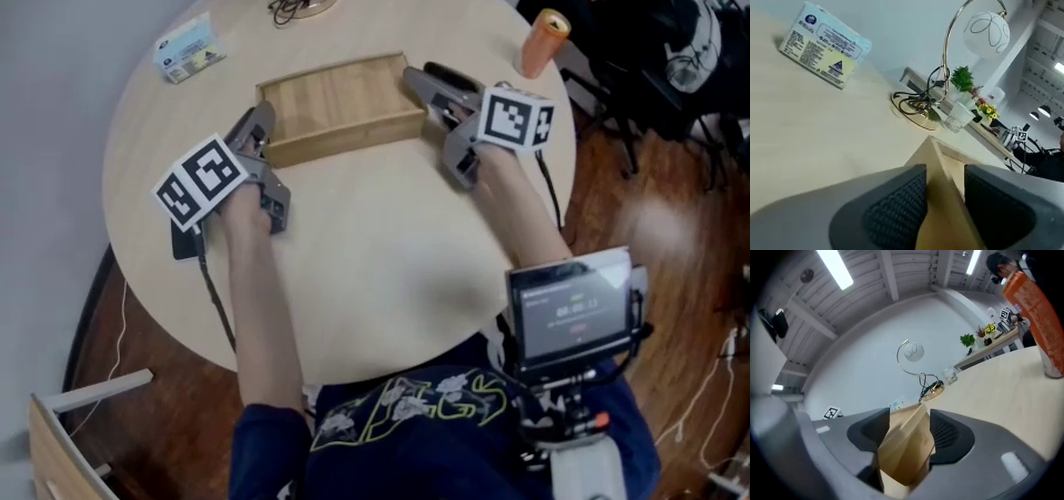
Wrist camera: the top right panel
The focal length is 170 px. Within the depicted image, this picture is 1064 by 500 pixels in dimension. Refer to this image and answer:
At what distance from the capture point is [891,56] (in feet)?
3.85

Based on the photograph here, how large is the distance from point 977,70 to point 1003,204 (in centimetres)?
249.4

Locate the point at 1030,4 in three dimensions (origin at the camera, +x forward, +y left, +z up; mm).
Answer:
(1628, -1796, 1759)

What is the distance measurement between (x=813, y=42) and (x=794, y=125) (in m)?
0.15

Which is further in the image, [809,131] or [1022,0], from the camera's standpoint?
[1022,0]

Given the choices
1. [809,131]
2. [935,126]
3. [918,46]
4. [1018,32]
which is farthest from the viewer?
[1018,32]

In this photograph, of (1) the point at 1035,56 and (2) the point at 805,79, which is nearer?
(2) the point at 805,79

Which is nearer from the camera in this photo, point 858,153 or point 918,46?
point 858,153

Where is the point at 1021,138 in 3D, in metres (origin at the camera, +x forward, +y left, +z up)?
(0.911, -0.706, -0.117)

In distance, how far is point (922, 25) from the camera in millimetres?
1098

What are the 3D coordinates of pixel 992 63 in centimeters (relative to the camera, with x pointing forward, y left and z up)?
(208.3, -122.3, 86.9)

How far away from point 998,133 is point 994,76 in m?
1.55

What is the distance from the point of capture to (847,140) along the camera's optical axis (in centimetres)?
21.0

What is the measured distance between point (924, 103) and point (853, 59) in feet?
0.71

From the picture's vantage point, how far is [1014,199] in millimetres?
66

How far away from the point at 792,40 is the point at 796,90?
97mm

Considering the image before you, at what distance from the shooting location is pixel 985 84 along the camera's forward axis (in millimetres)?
2157

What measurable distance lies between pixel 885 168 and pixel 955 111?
0.34 meters

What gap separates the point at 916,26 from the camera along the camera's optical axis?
42.41 inches

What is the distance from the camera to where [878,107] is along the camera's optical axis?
1.092 feet

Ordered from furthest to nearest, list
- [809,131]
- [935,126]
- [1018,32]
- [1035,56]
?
1. [1035,56]
2. [1018,32]
3. [935,126]
4. [809,131]

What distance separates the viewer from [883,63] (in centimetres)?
117.6

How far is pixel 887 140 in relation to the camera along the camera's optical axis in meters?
0.26
